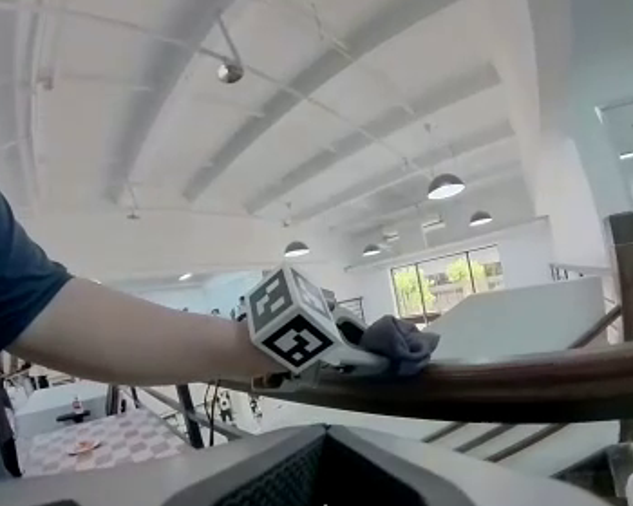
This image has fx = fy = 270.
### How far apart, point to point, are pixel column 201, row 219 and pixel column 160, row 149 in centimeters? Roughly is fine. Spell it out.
one hundred seventy-six centimetres

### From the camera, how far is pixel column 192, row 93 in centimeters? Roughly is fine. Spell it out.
two hundred ninety-five centimetres

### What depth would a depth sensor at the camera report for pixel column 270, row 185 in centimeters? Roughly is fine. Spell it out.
five hundred thirty-eight centimetres

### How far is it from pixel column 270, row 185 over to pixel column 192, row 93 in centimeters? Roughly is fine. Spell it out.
two hundred fifty-six centimetres

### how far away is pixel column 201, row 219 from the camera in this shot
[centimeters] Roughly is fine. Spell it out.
five hundred twenty-six centimetres

